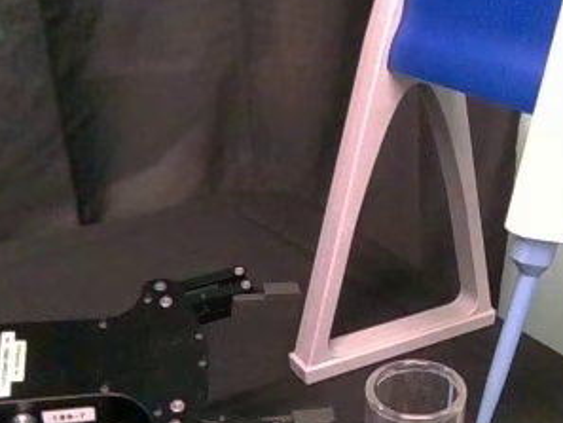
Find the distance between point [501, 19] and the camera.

36.2 cm

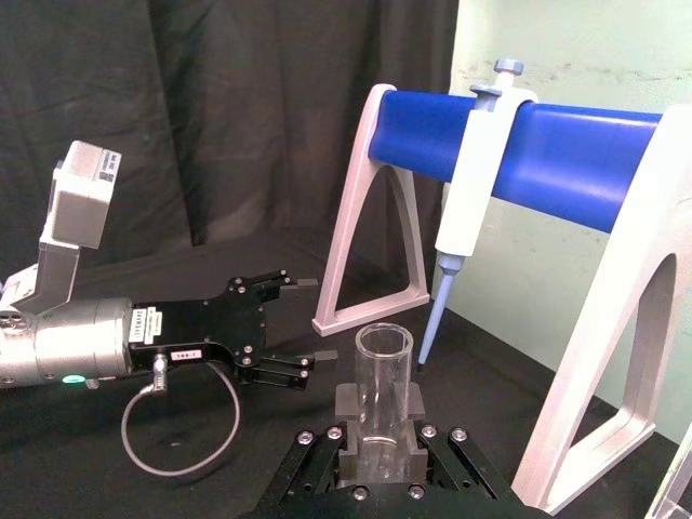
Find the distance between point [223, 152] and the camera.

70.6 cm

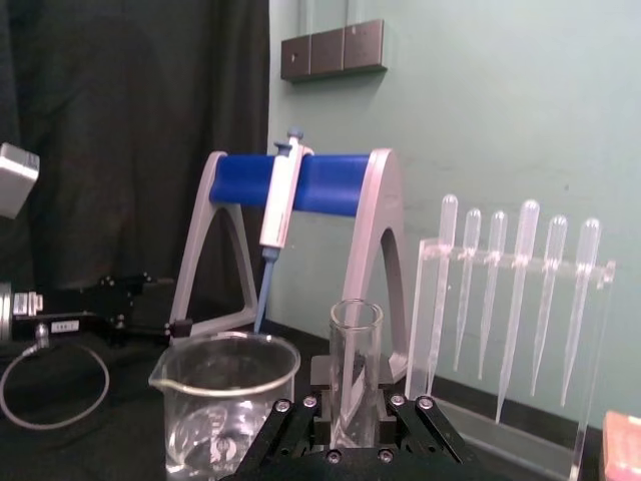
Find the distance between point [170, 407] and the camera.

23.8 cm

